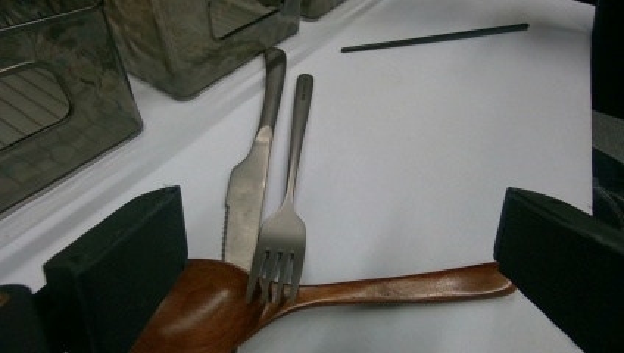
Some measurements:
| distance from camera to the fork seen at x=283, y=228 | 164 millimetres |
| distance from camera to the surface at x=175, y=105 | 222 millimetres |
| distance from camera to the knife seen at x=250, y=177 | 184 millimetres |
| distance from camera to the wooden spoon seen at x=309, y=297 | 136 millimetres |
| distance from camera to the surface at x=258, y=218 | 167 millimetres |
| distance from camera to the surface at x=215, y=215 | 167 millimetres |
